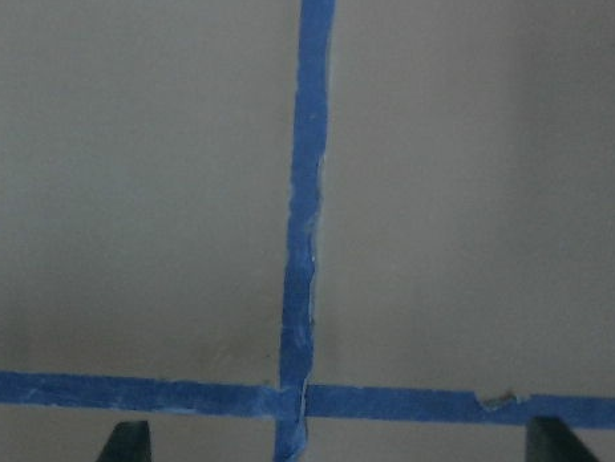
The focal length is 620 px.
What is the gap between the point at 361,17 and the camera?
180mm

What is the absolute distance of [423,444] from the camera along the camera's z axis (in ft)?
0.626

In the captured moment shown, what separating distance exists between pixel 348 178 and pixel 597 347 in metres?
0.091

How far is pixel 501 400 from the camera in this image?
0.626 feet

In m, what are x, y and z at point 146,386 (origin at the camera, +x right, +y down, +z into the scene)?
(-0.048, 0.047, 0.185)

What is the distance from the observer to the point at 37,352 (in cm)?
18.3

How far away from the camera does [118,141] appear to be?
0.180 meters

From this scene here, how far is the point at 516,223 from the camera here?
0.615 ft

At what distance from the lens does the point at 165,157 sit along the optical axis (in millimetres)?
181

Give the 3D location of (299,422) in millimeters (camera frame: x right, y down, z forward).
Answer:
(-2, 58, 188)

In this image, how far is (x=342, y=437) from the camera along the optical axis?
189 mm

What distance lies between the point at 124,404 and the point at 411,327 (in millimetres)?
89

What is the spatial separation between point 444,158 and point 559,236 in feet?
0.139

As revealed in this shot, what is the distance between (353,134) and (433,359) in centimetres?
7.2

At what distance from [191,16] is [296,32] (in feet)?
0.102

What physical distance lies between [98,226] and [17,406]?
0.196ft

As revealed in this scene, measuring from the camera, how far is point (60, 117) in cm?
17.8

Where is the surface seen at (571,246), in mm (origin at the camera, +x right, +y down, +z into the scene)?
(80, 5, 189)
